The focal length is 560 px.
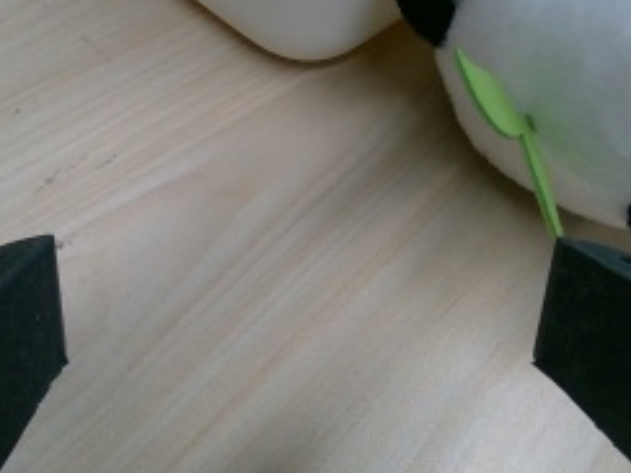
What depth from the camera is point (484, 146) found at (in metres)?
0.202

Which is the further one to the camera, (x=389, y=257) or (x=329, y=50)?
(x=329, y=50)

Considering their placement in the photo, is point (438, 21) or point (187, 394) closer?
point (187, 394)

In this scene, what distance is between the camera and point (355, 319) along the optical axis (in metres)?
0.181

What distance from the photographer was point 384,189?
0.686 ft

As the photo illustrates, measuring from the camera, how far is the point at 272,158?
20.5 cm

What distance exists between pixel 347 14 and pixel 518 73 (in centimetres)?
7.0

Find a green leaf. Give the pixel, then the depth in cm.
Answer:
(495,109), 16.8 cm

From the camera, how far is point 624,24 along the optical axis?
0.463ft

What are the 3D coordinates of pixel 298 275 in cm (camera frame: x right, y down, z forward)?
(-0.6, 1.3, 18.4)

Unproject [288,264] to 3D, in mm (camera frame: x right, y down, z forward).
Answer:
(-9, 9, 186)

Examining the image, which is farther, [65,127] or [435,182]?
[435,182]

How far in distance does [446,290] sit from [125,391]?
10.7 cm

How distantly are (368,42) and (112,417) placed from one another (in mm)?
184

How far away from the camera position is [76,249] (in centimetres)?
17.2

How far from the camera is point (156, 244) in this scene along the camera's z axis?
17.9cm

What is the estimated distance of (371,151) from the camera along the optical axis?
217mm

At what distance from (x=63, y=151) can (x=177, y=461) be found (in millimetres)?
111
